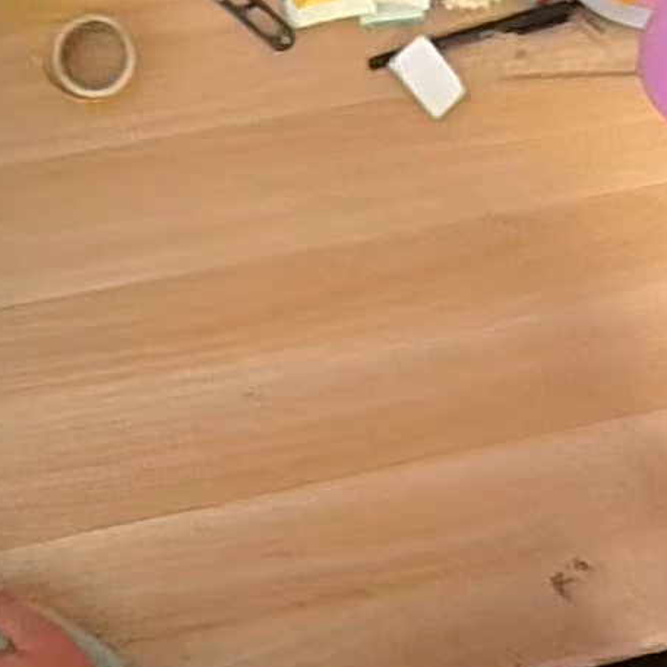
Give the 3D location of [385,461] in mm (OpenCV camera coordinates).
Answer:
(35, 85, 625)

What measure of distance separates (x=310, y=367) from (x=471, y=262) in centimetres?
12.8

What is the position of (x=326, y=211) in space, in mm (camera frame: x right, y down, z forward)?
(-4, -80, 626)

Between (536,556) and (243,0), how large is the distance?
16.25 inches

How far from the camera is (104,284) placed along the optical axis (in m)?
0.616

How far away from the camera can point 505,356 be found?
0.630 meters

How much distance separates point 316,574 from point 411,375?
145mm

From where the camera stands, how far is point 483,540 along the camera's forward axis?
626 millimetres

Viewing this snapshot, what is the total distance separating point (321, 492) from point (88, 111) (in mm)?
285

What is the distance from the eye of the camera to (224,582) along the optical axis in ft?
1.999

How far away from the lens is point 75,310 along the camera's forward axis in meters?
0.614

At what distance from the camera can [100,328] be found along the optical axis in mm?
615

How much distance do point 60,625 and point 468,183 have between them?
15.09 inches

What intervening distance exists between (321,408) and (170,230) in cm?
15.2

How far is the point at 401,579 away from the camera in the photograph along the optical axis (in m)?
0.620

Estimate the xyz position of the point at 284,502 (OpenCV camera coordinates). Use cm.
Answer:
(-3.2, 11.0, 61.8)

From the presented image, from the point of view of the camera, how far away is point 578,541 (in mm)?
630

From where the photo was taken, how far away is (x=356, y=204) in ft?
2.057
